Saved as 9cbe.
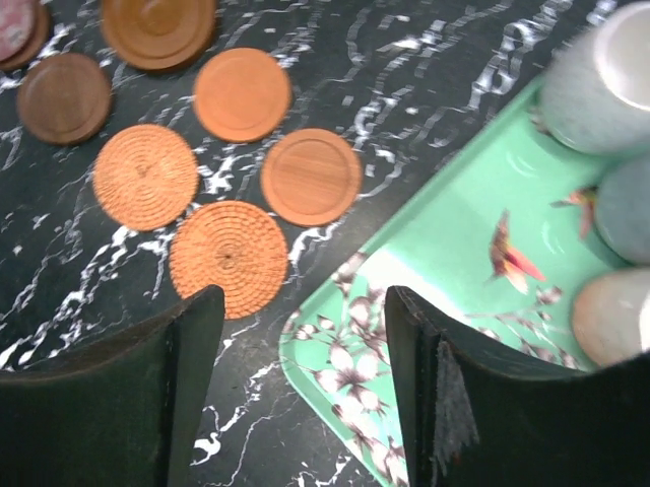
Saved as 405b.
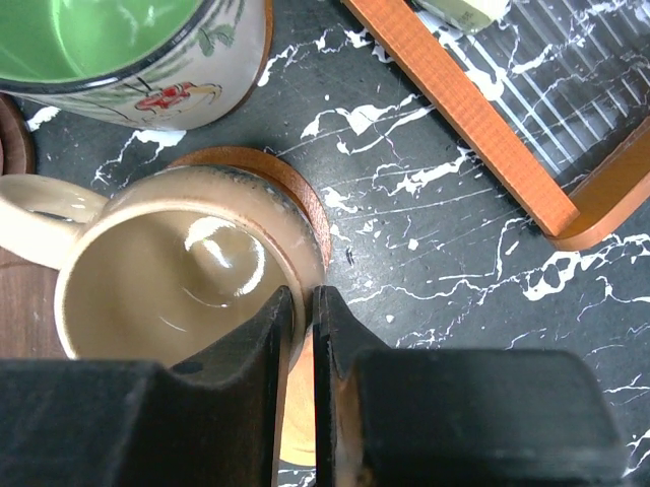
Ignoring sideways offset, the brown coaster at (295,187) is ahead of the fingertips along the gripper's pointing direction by eighty millimetres.
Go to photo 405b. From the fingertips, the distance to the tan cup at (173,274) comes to seventy-three millimetres.
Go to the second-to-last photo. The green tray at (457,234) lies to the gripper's right.
